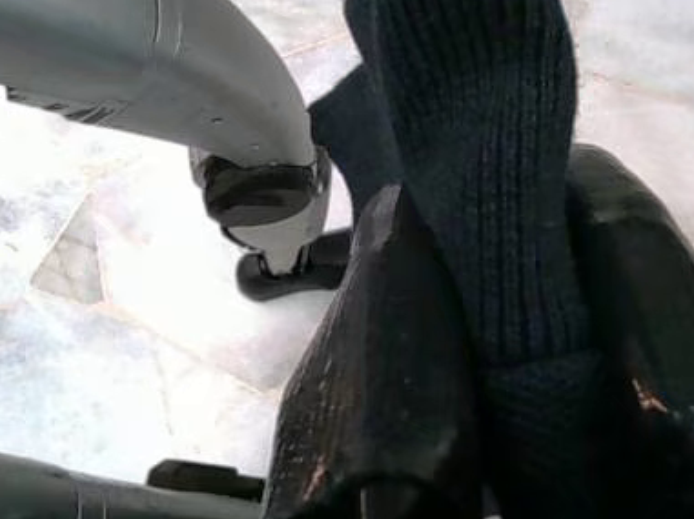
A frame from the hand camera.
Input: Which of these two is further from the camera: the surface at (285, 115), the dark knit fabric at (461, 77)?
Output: The surface at (285, 115).
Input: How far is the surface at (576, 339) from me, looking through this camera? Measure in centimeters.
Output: 6.0 centimeters.
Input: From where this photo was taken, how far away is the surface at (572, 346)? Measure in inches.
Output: 2.4 inches.
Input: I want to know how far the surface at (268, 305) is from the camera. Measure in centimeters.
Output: 86.6 centimeters.
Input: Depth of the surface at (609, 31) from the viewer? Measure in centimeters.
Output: 89.6 centimeters.
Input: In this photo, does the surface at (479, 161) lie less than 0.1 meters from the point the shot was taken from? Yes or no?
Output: Yes.
